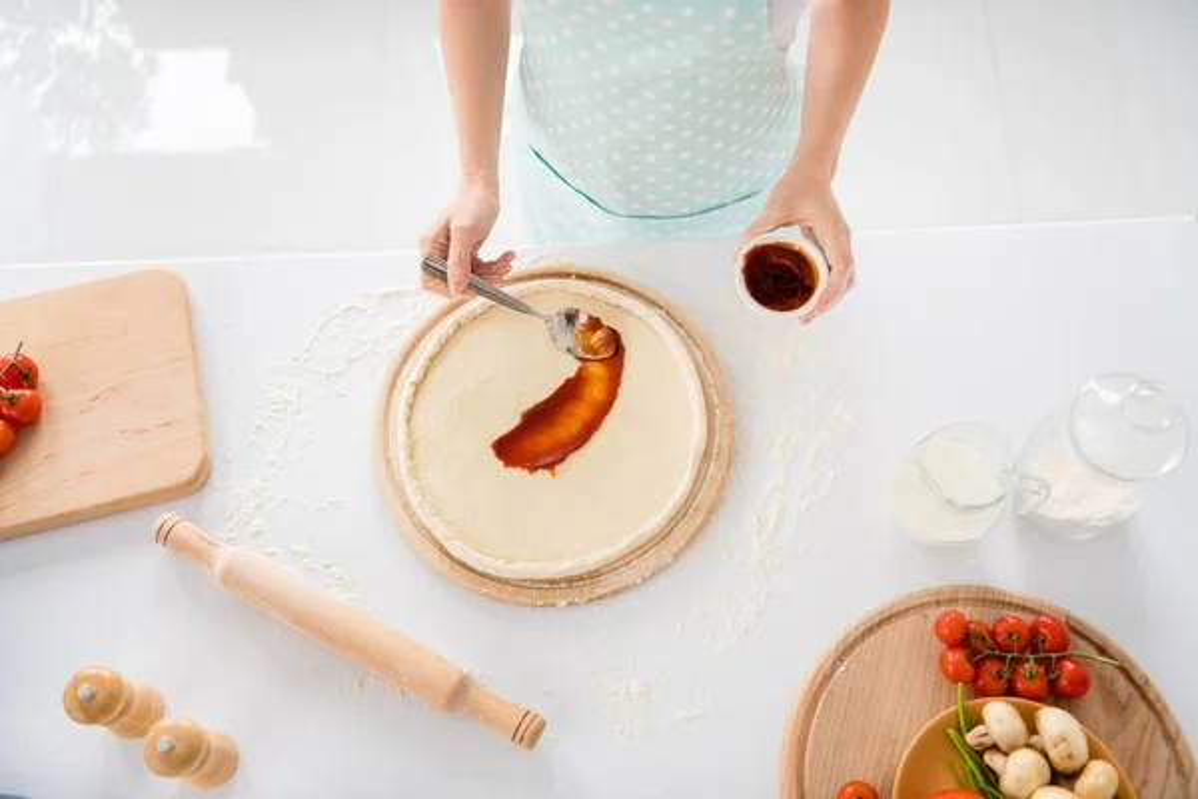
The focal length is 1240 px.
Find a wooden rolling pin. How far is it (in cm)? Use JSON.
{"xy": [346, 630], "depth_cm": 108.7}
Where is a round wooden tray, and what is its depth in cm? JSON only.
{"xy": [617, 568], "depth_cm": 113.1}
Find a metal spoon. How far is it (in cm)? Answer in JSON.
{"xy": [554, 322], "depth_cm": 119.1}
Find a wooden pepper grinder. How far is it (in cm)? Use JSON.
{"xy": [112, 702], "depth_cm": 103.3}
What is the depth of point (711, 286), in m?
1.222
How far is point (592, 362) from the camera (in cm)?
118.6
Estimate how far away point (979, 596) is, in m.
1.096
